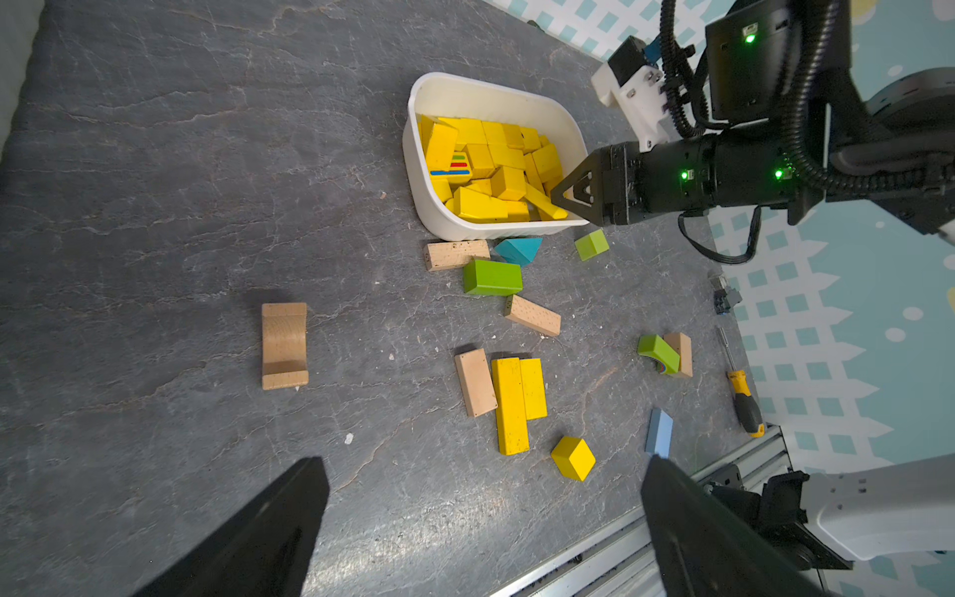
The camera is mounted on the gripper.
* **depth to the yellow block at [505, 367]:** 35.6 cm.
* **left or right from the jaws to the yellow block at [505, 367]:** Right.
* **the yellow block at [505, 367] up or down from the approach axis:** Down.
